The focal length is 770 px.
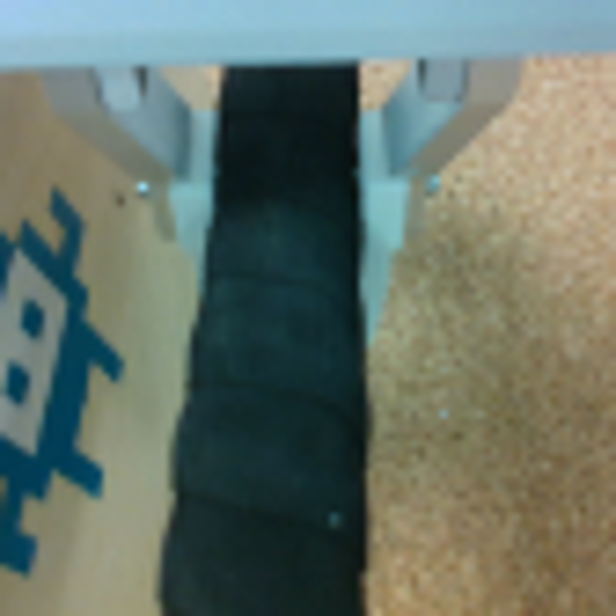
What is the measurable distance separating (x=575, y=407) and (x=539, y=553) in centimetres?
5.5

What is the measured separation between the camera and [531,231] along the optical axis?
0.320 metres

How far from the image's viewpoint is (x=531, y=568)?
257mm

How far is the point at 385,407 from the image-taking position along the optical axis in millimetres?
294

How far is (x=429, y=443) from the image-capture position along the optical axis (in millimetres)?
284

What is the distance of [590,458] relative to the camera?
0.272m

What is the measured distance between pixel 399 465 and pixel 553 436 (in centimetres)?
5.6

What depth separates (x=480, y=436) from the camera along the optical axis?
0.925 ft

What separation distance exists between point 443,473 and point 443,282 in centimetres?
8.0

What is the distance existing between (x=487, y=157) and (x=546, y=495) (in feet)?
0.492

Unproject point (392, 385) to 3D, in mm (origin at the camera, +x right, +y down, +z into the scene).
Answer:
(30, 29, 298)

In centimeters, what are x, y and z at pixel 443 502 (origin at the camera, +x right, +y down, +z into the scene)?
(4.5, 6.8, 27.3)

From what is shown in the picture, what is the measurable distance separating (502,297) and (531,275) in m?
0.015

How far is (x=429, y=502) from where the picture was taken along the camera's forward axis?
274mm

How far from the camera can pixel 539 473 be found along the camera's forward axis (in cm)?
27.2

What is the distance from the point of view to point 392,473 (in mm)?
281

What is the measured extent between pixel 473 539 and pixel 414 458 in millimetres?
34

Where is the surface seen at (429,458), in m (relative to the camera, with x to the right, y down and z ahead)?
(0.041, 0.055, 0.281)
